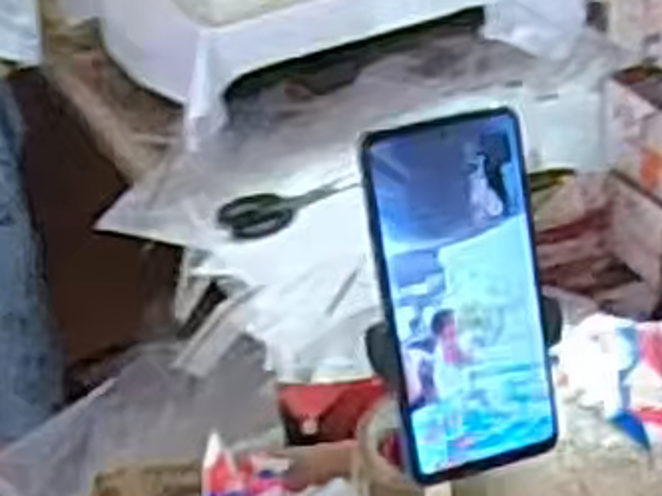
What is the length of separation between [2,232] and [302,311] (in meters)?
0.47

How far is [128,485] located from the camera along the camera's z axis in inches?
37.00

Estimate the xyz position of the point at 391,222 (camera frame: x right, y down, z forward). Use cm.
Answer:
(2.7, -1.1, 61.7)

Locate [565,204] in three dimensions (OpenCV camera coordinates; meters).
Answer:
(0.189, -0.035, 1.119)

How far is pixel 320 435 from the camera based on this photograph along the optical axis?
37.82 inches

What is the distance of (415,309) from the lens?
0.63 m

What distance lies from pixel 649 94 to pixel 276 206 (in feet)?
1.37

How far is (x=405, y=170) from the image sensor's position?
0.61 metres

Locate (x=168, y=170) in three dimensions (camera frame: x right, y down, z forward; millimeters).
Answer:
(-173, -83, 1496)

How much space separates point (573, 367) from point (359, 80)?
2.444 ft

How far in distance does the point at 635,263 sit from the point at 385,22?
0.53 metres

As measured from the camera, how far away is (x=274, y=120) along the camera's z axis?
1.57 metres

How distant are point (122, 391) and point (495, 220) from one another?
87.0 centimetres

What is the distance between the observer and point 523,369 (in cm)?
65.0

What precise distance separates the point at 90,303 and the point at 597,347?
4.090 feet

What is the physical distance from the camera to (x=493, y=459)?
657 millimetres

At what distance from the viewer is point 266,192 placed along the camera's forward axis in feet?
4.56

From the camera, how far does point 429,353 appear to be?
63.3 cm
